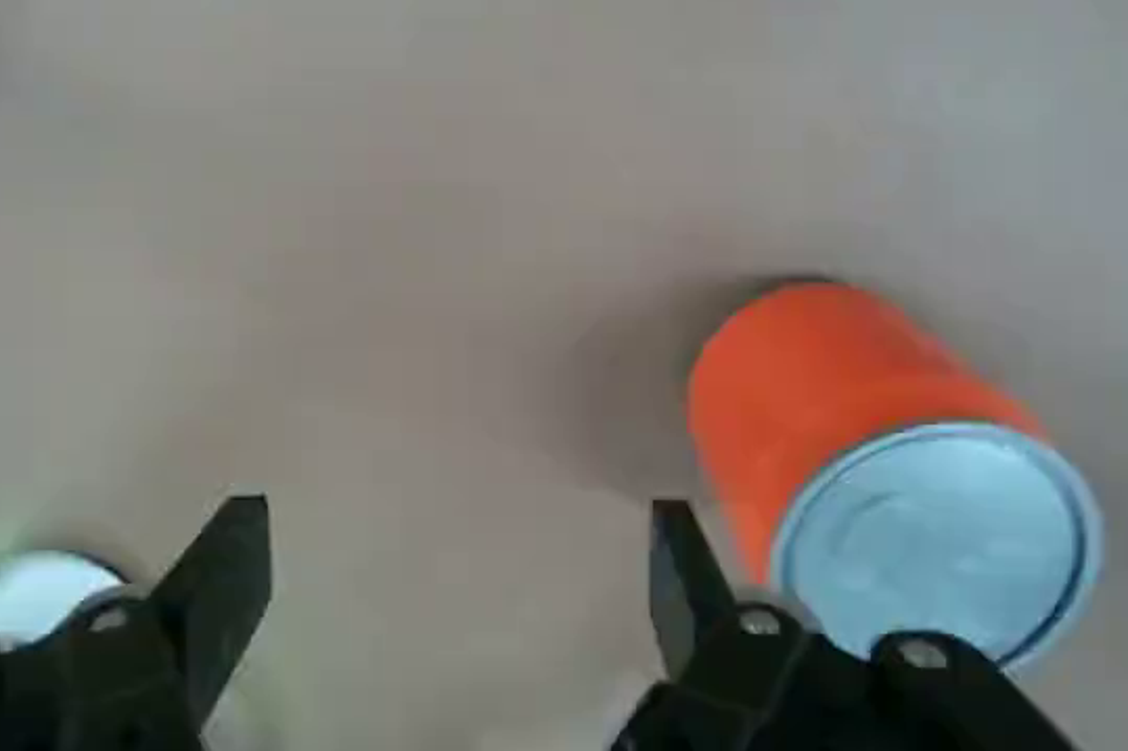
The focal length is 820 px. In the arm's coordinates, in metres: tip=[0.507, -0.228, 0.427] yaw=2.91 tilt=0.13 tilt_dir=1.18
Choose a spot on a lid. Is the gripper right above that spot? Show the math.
Lid: at (959, 530)
Going straight down, the gripper lands at: (517, 177)
Error right in the picture ≈ 0.231 m
Error up in the picture ≈ -0.153 m
Picture right, in the arm's axes = (cos(yaw), sin(yaw)) = (cos(2.91), sin(2.91)) = (-0.973, 0.230)
Picture up, in the arm's axes = (-sin(yaw), cos(yaw)) = (-0.230, -0.973)
Move = error right × picture right + error up × picture up = 0.231 × (-0.973, 0.230) + (-0.153) × (-0.230, -0.973) = (-0.190, 0.202) m
Target = tip + move = (0.507, -0.228) + (-0.190, 0.202) = (0.317, -0.026) m
Length of the move = √((-0.190)² + 0.202²) = 0.277 m
Lined up (within 0.02 m)? 0.277 ≥ 0.02, so no
